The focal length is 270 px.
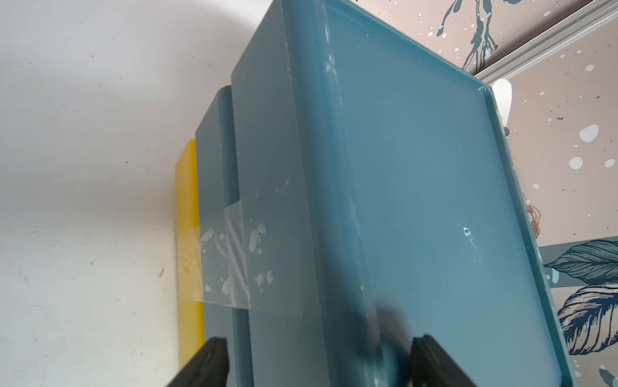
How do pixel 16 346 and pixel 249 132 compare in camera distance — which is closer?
pixel 249 132

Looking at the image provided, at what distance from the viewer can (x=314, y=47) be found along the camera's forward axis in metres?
0.109

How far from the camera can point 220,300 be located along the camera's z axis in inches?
6.27

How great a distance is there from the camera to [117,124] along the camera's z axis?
0.272 m

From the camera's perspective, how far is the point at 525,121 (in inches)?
26.15

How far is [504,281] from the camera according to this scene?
0.156 meters

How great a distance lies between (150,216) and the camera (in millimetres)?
266

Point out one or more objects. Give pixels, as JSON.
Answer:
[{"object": "yellow strip", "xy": [187, 227]}]

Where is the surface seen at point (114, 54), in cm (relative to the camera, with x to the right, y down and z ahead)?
(-20.1, -13.4, 29.0)

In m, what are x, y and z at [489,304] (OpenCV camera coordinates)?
(0.095, 0.054, 0.141)

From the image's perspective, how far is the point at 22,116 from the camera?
0.771 feet

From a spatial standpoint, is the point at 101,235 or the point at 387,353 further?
the point at 101,235

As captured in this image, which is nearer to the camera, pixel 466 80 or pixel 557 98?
pixel 466 80

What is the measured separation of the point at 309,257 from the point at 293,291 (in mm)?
16

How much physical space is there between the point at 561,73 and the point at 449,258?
0.769m

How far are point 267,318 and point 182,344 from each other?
0.170m

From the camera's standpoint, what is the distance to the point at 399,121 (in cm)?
13.4

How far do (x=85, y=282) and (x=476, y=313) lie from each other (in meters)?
0.278
